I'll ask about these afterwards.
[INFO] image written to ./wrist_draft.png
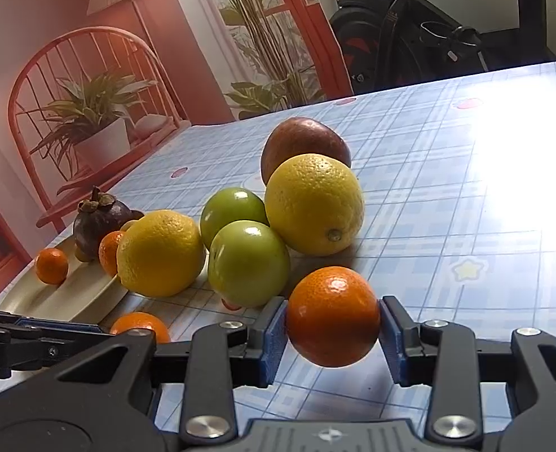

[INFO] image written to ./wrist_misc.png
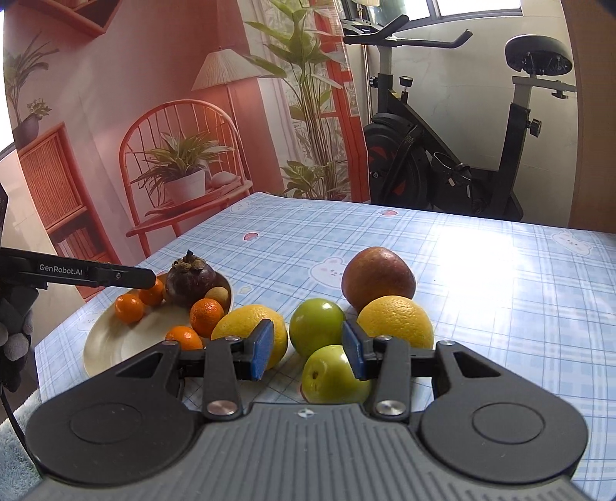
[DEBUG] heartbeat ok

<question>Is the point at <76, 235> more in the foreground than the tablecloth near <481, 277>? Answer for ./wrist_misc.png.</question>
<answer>No</answer>
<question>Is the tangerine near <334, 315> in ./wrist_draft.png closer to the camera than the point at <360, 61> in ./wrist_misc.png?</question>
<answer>Yes</answer>
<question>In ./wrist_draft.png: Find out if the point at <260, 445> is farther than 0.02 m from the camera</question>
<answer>Yes</answer>
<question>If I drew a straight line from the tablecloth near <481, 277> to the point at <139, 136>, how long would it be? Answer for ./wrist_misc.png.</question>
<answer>0.949 m</answer>
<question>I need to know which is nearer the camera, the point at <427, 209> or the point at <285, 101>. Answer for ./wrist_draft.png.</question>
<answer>The point at <427, 209></answer>
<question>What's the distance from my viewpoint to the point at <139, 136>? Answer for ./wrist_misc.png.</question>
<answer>0.757 m</answer>
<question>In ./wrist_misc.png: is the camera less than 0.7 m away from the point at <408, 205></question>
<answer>No</answer>
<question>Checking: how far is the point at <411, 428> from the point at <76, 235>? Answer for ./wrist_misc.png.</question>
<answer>1.045 m</answer>
